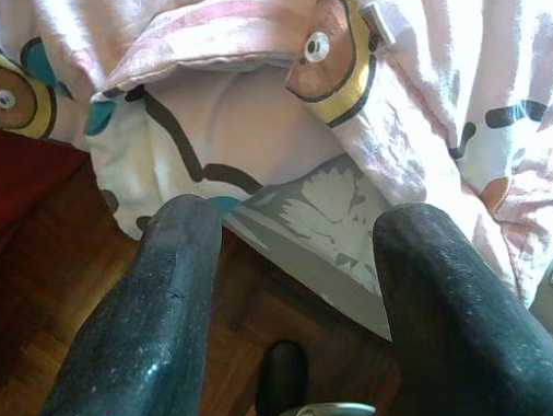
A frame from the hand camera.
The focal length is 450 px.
Determine whether the surface at [94, 292] is positioned farther from the camera than the surface at [346, 256]. Reply YES or NO.

YES

Determine whether the surface at [131, 184] is positioned farther from the camera than the surface at [179, 48]. Reply YES or NO.

YES

Determine whether the surface at [532, 185] is positioned farther from the camera than the surface at [262, 218]. Reply YES or NO.

NO

Based on this photo, what's the distance between the surface at [532, 185] and the surface at [179, 48]? Don't use digits.

two hundred ten millimetres

Between the surface at [94, 292] and the surface at [262, 218], how far is it? Don't use digits.

five hundred sixty-three millimetres

